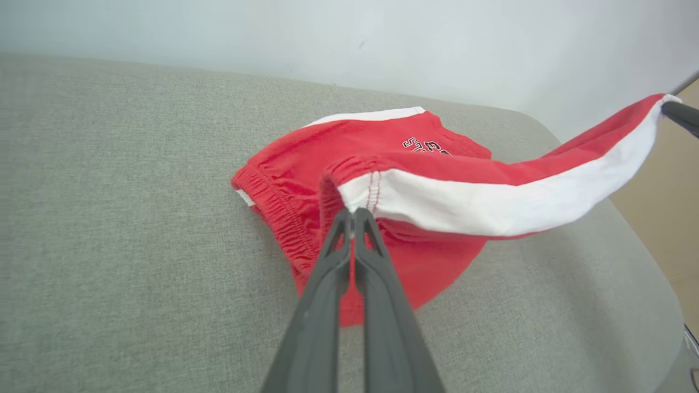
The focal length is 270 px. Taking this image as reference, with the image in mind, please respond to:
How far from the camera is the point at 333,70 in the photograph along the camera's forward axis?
0.51 meters

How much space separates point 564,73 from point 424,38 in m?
0.48

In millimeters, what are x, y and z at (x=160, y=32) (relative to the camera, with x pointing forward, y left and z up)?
(372, 270, 227)

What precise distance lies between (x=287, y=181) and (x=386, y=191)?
0.09 metres

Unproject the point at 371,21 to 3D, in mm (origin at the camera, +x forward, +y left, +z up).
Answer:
(448, -39, 286)

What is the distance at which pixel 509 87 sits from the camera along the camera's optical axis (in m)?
0.68

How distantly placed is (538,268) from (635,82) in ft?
3.37

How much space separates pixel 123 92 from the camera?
0.23m

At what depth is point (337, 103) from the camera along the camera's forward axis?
0.33m

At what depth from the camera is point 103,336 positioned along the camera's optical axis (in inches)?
5.23

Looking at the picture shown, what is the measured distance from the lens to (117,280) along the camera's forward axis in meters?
0.15

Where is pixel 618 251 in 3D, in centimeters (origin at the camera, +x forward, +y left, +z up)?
(36.8, -39.3, -9.1)

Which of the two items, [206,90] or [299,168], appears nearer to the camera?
[299,168]

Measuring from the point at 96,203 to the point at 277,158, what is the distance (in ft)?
0.39

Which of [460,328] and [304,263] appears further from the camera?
[460,328]

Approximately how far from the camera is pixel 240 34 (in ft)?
1.34

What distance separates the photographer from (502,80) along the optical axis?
654 mm

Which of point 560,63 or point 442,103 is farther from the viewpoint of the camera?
point 560,63

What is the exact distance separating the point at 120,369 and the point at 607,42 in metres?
1.05

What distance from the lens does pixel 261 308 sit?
16.6cm

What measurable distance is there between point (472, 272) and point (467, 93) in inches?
21.87

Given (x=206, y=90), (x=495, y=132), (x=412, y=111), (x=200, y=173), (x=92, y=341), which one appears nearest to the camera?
(x=92, y=341)

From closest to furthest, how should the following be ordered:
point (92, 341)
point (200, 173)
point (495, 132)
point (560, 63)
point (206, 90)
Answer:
1. point (92, 341)
2. point (200, 173)
3. point (206, 90)
4. point (495, 132)
5. point (560, 63)
